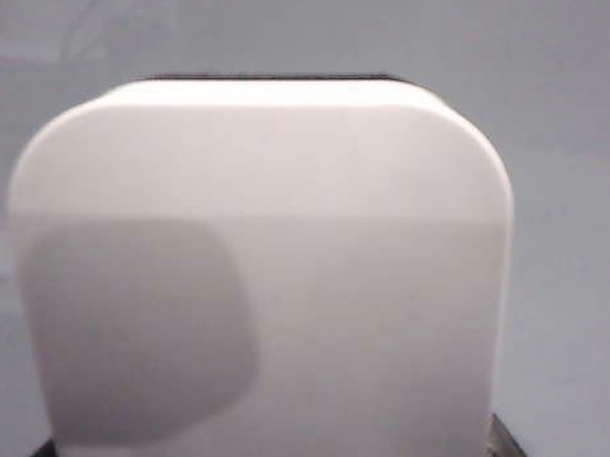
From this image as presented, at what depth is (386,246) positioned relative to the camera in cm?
7.1

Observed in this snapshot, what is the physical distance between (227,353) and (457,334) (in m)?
0.03

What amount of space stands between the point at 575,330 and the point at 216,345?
0.17 metres

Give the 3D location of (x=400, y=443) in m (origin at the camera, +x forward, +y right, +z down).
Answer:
(0.081, 0.013, 0.029)

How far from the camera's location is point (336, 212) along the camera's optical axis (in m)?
0.07

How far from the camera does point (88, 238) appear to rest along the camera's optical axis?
7.0 centimetres

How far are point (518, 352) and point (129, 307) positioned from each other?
0.17m

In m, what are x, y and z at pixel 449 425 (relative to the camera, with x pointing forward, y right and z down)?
(0.081, 0.020, 0.027)

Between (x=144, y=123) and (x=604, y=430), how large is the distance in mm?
221

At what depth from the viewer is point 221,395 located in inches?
3.06

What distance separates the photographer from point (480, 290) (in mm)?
73

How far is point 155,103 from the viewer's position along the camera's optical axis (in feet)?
0.21

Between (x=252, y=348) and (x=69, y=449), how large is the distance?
30 mm

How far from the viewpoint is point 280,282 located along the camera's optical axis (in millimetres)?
72

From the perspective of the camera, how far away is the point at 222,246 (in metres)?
0.07

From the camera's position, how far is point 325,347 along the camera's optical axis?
75 mm

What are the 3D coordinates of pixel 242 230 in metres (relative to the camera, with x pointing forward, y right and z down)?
(0.070, -0.007, 0.000)
